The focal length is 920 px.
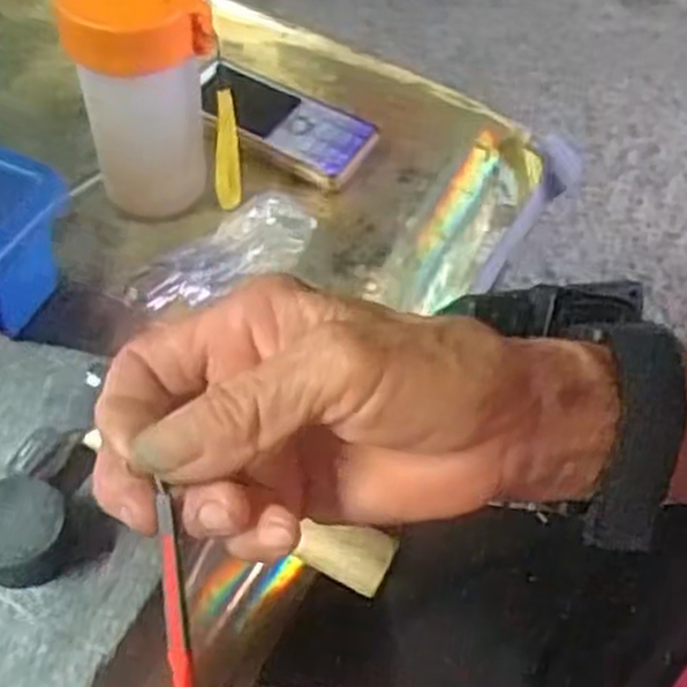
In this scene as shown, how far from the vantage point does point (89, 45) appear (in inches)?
17.29

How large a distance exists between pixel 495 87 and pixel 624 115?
0.208m

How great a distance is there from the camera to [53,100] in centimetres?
59.2

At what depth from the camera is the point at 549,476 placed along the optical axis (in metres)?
0.258

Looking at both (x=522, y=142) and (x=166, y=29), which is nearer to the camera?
(x=166, y=29)

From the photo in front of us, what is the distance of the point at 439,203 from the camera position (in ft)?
1.852

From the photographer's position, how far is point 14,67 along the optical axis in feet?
2.018

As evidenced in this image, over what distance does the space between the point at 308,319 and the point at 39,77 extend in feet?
1.453

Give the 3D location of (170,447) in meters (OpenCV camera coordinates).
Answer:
(-0.043, 0.026, 0.227)

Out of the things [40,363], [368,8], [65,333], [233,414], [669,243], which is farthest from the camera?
[368,8]

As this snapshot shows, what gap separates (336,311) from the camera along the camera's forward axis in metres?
0.238

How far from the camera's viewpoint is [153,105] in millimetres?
492

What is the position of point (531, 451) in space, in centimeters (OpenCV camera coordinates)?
(5.1, 3.0, 25.2)

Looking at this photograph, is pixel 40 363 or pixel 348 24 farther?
pixel 348 24

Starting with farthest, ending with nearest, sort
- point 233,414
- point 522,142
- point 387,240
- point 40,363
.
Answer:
point 522,142
point 387,240
point 40,363
point 233,414

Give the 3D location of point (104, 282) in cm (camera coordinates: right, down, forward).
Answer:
(-13.2, -3.3, 50.7)

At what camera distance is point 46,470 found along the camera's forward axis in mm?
357

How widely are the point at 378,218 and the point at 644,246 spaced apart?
0.871 meters

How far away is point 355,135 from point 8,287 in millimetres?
226

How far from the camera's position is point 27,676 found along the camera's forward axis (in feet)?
1.035

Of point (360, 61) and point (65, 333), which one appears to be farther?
point (360, 61)

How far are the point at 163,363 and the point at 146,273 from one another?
272 millimetres

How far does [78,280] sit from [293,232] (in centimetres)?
12.1
